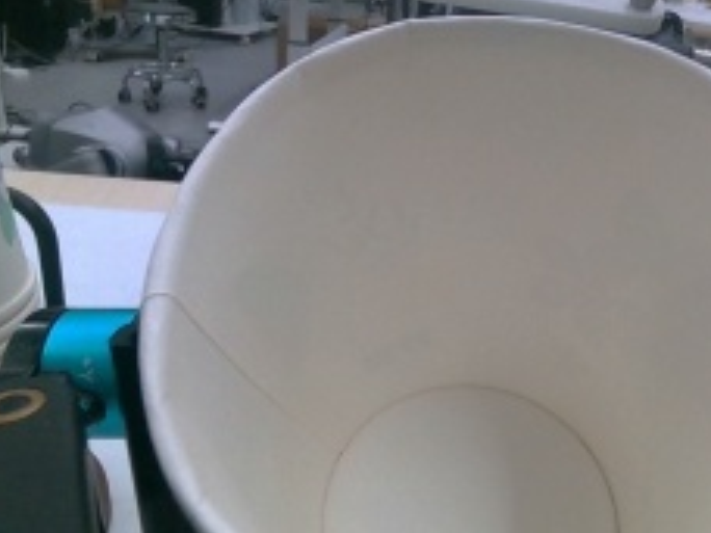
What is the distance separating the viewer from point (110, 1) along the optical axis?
4.077m

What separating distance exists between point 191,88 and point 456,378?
3461 mm

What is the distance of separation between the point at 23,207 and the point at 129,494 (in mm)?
130

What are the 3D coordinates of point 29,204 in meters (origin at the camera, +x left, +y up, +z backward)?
(0.106, 0.021, -0.230)

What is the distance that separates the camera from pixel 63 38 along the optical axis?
3633mm

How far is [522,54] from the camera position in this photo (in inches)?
3.68

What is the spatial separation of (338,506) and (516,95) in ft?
0.219

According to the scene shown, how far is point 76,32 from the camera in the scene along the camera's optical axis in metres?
3.772

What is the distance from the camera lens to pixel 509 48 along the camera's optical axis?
9.3 centimetres

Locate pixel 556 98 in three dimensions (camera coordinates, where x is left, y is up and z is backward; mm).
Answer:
(-29, 24, -95)

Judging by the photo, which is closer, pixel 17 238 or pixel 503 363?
pixel 503 363

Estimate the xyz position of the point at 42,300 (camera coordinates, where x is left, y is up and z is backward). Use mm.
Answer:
(104, -11, -235)

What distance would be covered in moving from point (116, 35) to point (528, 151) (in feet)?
14.067

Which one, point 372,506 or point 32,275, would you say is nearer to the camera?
point 372,506

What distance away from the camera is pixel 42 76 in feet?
11.298

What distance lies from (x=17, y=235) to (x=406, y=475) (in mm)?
163

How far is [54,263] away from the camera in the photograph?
241 millimetres

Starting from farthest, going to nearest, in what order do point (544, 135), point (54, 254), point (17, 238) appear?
point (54, 254)
point (17, 238)
point (544, 135)

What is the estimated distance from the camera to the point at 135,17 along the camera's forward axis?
3.954 m

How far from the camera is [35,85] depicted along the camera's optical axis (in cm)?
325.9

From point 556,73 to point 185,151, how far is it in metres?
2.405

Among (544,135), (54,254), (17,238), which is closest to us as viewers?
(544,135)
